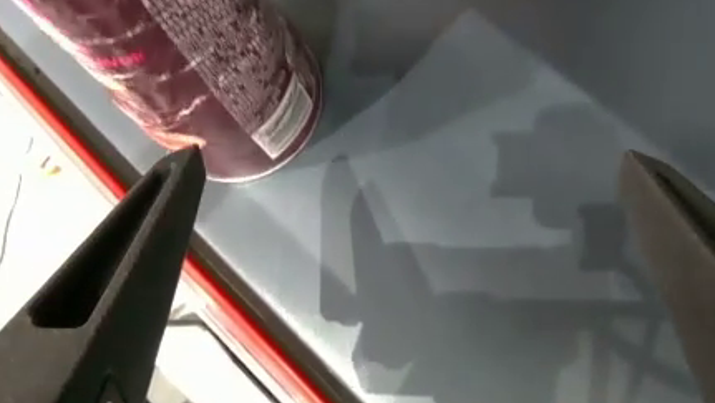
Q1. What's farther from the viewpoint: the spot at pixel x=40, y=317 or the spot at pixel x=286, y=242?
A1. The spot at pixel x=286, y=242

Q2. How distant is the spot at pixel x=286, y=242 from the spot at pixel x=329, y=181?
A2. ~3.0 cm

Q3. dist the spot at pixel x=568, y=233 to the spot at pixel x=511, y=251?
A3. ~2.3 cm

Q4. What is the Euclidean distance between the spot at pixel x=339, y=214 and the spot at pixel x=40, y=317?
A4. ~14.2 cm

